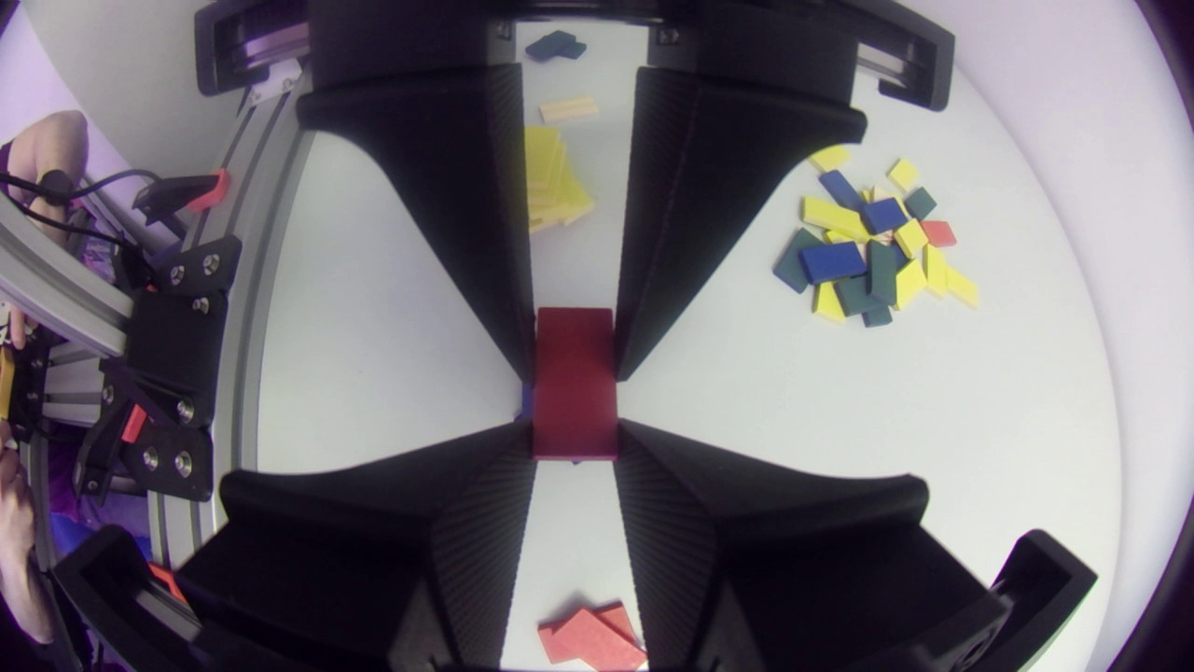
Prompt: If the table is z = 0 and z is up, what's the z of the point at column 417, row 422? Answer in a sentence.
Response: The point at column 417, row 422 is 0 millimeters above the table.

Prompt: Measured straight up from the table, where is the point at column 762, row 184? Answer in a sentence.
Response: The point at column 762, row 184 is 155 millimeters above the table.

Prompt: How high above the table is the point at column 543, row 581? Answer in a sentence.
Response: Measured up from the table, the point at column 543, row 581 is at 0 millimeters.

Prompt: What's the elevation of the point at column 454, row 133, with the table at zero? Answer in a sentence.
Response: Relative to the table, the height of the point at column 454, row 133 is 164 millimeters.

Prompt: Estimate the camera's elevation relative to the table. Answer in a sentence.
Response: The lens's height over the table is 206 millimeters.

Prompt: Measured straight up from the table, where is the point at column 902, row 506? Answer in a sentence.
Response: The point at column 902, row 506 is 152 millimeters above the table.

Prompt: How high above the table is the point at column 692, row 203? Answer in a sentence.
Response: Relative to the table, the height of the point at column 692, row 203 is 151 millimeters.

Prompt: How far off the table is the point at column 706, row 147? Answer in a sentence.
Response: The point at column 706, row 147 is 161 millimeters above the table.

